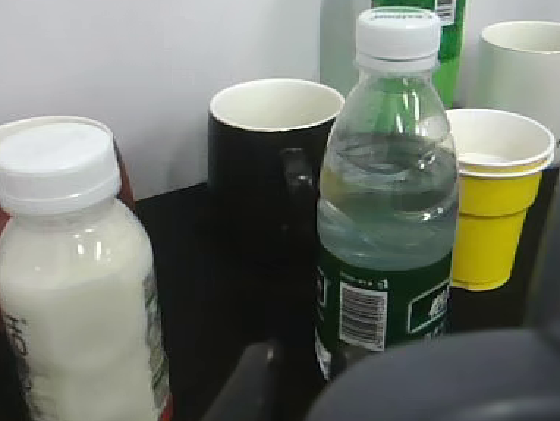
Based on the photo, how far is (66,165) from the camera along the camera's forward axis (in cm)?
22.9

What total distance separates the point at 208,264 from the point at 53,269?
185mm

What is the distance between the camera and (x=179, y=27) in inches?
18.44

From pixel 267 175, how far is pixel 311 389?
122 mm

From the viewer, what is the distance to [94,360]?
25.3 cm

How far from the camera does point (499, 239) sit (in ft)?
1.273

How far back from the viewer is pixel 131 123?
0.477m

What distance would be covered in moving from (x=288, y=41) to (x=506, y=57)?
0.157 m

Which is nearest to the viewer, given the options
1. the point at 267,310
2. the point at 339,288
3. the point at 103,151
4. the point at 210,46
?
the point at 103,151

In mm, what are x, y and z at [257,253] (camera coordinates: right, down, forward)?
(-13, 25, 418)

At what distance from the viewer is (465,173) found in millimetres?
365

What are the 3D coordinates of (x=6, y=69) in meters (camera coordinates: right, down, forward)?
(-0.158, -0.081, 0.421)

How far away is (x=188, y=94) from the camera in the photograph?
491 mm

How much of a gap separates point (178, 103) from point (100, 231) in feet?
0.844

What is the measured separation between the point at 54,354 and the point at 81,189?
0.059 m

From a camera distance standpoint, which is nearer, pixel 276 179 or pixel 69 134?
pixel 69 134

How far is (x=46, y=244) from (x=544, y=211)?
0.346 metres

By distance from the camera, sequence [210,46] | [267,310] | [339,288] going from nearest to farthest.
1. [339,288]
2. [267,310]
3. [210,46]

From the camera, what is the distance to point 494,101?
54.0cm

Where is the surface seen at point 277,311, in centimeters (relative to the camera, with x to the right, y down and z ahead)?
(-0.1, 5.3, 38.1)

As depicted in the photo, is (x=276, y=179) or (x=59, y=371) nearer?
(x=59, y=371)

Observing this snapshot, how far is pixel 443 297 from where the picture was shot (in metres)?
0.308

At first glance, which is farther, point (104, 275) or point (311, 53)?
point (311, 53)
